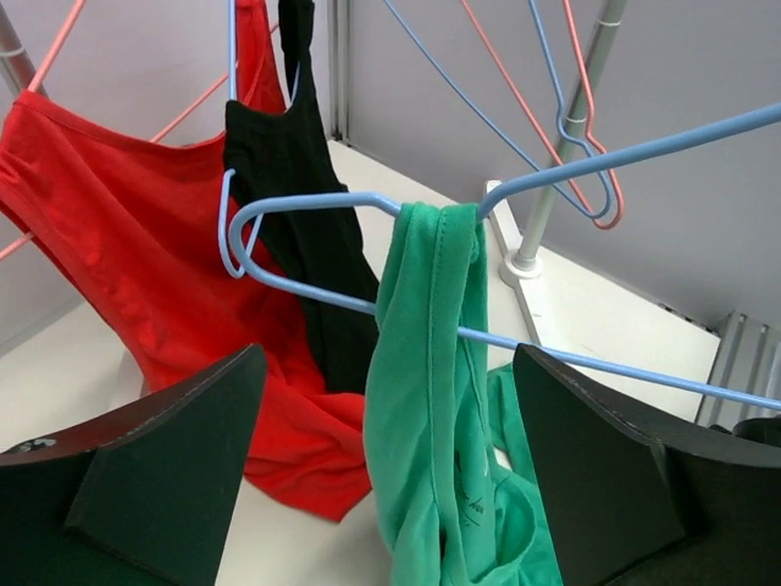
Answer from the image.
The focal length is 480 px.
Which way to the cloth seen at column 277, row 155 from the tool tip, left or right? -> left
Let me know the depth of the cloth seen at column 277, row 155. A rough figure will do. Write numbers in words. -> thirteen inches
